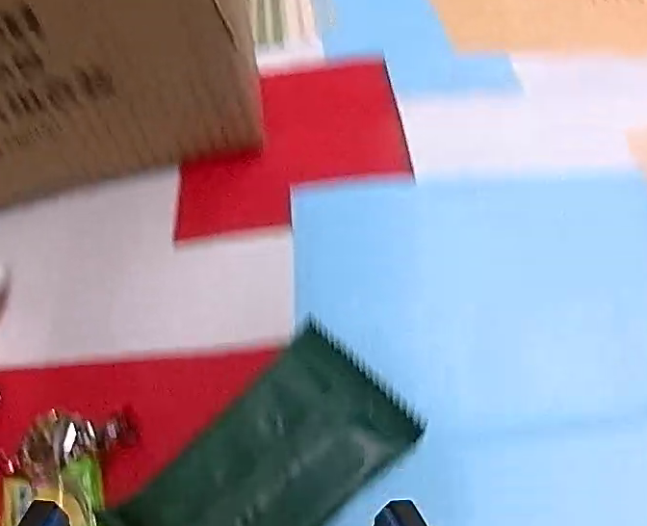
**I'd like to know the distance between the green packet near (271,473) and the spot at pixel (98,271).**
around 11.1 centimeters

**Estimate the distance from the camera to the spot at pixel (584,36).**
around 27.8 centimeters

**From the camera, how far is the green packet near (271,473)?**
around 15.7 centimeters

**Has the spot at pixel (7,60) got more than 43 centimeters of space between it and the camera?**
no

**Is distance camera to the spot at pixel (609,437) smaller than 9 centimeters?**
no

**What distance is the spot at pixel (214,237) from the camera at?**
around 22.1 centimeters

